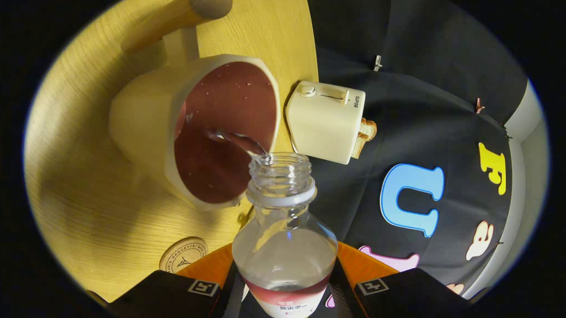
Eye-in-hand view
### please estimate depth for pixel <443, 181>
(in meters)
0.539 meters.

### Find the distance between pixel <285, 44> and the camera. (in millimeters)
322 millimeters.

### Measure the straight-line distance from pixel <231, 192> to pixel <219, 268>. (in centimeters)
6.0 centimeters.

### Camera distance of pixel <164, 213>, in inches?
5.9 inches.

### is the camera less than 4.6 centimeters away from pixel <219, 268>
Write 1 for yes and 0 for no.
0

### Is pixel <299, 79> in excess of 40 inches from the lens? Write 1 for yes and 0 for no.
0

